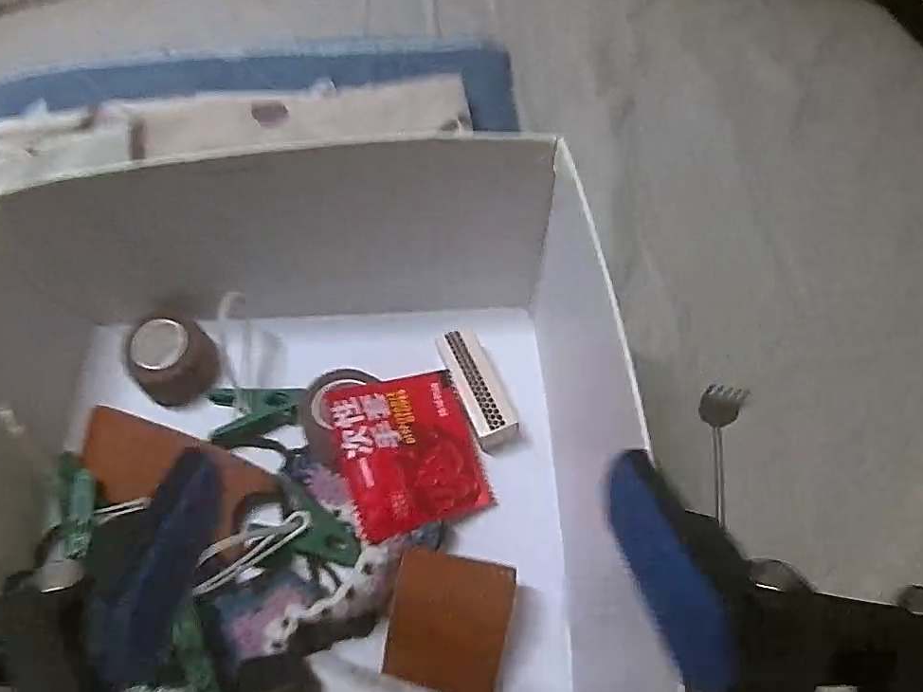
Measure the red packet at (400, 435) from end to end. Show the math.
Physical size ≈ 6.2 cm
Opposite edges: (383, 382), (429, 521)
Size in pixels = √((429 - 383)² + (521 - 382)²) = 146 px
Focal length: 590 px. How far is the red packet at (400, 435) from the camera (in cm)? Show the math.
Depth = focal length · physical size / size in pixels = 590 · 6.2 / 146 = 25.1 cm
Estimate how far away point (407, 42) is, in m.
0.483
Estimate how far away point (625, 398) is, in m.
0.160
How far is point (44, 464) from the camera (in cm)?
24.8
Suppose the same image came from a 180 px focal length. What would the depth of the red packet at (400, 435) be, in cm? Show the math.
Depth = focal length · physical size / size in pixels = 180 · 6.2 / 146 = 7.6 cm
